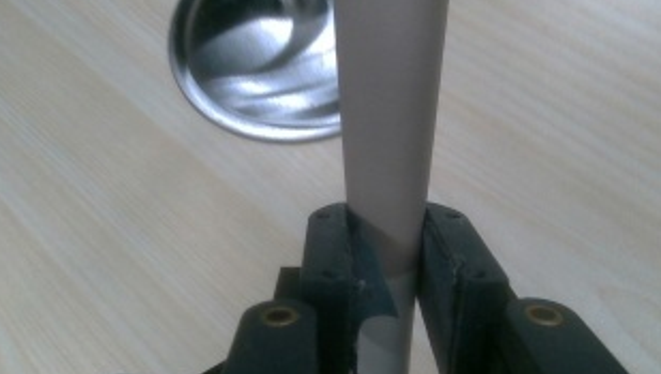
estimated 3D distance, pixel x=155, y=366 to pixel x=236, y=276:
0.051 meters
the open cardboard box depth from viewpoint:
not in the image
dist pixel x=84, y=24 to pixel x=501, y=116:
0.239 meters
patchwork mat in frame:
false
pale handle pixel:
x=390, y=90
